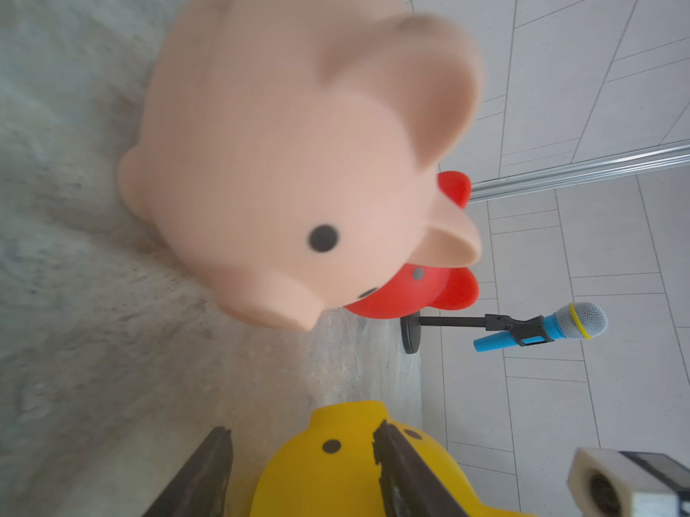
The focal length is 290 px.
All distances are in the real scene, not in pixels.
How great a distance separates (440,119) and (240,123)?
0.147 feet

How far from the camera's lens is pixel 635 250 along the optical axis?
2.246ft

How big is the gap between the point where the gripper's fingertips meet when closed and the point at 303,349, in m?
0.106

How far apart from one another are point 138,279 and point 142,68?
0.258ft

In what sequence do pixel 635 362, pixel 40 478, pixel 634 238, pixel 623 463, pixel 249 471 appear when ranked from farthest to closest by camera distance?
pixel 634 238 → pixel 635 362 → pixel 623 463 → pixel 249 471 → pixel 40 478

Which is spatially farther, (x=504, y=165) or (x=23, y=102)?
(x=504, y=165)

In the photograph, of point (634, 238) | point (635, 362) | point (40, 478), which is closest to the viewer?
point (40, 478)

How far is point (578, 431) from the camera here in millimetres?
614

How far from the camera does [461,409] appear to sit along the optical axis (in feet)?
2.222

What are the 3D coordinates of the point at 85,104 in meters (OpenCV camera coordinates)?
(-0.086, -0.048, 0.087)

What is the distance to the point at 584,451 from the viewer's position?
195mm

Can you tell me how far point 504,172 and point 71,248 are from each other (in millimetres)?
854

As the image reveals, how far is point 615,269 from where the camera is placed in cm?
68.3

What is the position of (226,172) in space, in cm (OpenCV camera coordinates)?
(-2.9, -1.9, 6.6)

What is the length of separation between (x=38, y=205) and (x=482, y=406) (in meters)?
0.778

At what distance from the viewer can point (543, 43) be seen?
1.639 feet

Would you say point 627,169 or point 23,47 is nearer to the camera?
point 23,47

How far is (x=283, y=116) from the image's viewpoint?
6.4cm

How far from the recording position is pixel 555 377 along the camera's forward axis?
651 millimetres

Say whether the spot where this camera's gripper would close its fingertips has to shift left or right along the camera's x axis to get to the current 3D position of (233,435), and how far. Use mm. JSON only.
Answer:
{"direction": "left", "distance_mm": 41}

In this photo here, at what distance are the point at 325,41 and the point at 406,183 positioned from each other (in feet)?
0.129

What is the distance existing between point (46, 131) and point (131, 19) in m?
0.060

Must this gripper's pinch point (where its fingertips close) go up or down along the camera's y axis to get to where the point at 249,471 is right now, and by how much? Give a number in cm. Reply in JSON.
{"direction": "down", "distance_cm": 4.6}

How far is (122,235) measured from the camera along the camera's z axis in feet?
0.303

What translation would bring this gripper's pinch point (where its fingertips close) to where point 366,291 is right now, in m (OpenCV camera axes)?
(0.019, -0.044, 0.005)

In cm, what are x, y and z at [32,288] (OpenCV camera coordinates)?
(-8.6, 0.8, 6.9)
